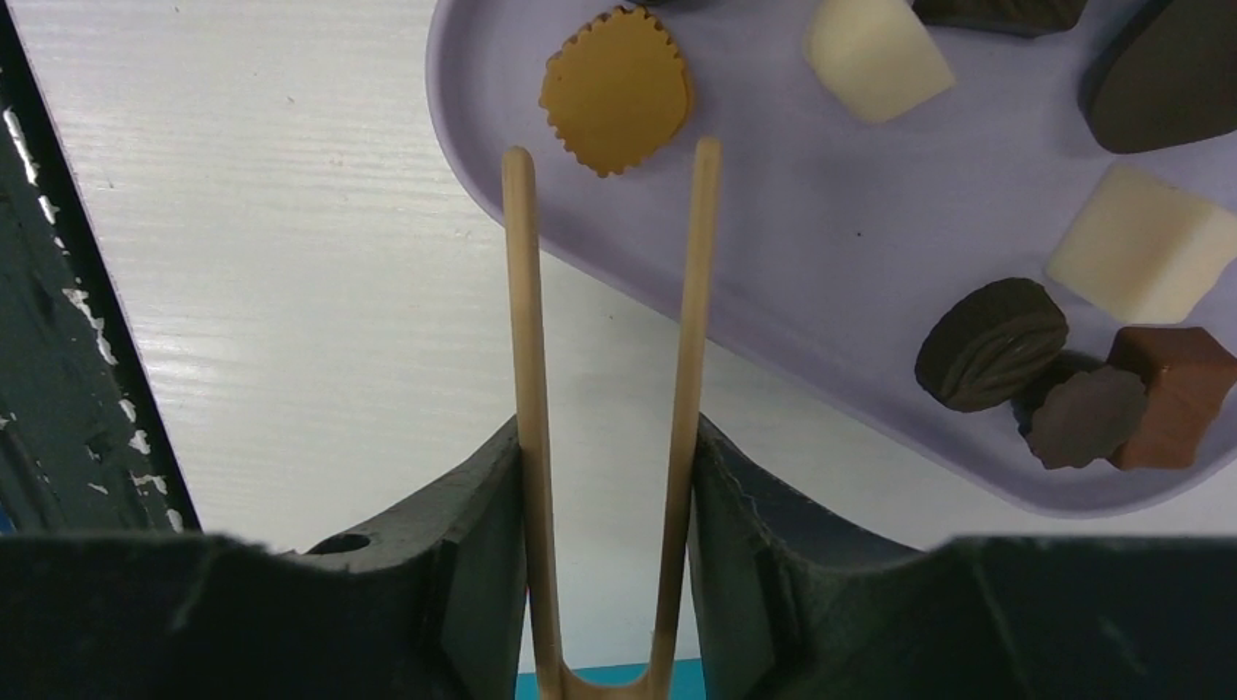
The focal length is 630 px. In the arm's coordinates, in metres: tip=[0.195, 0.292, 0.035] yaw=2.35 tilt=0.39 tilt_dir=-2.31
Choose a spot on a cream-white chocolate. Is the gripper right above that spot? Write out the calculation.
Cream-white chocolate: at (1144, 254)
Where the gripper would land: (611, 365)
Error right in the image ≈ 0.111 m
Error up in the image ≈ 0.042 m
Image right, in the arm's axes = (cos(yaw), sin(yaw)) = (cos(2.35), sin(2.35)) = (-0.703, 0.711)
Image up, in the arm's axes = (-sin(yaw), cos(yaw)) = (-0.711, -0.703)
Move = error right × image right + error up × image up = 0.111 × (-0.703, 0.711) + 0.042 × (-0.711, -0.703) = (-0.108, 0.049) m
New position = tip + move = (0.195, 0.292) + (-0.108, 0.049) = (0.087, 0.341) m
Distance to move = √((-0.108)² + 0.049²) = 0.119 m
Lined up (within 0.02 m)? 0.119 ≥ 0.02, so no
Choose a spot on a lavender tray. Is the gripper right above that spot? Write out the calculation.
Lavender tray: at (916, 207)
Where the gripper would land: (611, 365)
Error right in the image ≈ 0.072 m
Error up in the image ≈ 0.046 m
Image right, in the arm's axes = (cos(yaw), sin(yaw)) = (cos(2.35), sin(2.35)) = (-0.703, 0.711)
Image up, in the arm's axes = (-sin(yaw), cos(yaw)) = (-0.711, -0.703)
Move = error right × image right + error up × image up = 0.072 × (-0.703, 0.711) + 0.046 × (-0.711, -0.703) = (-0.083, 0.019) m
New position = tip + move = (0.195, 0.292) + (-0.083, 0.019) = (0.112, 0.311) m
Distance to move = √((-0.083)² + 0.019²) = 0.085 m
Lined up (within 0.02 m)? 0.085 ≥ 0.02, so no
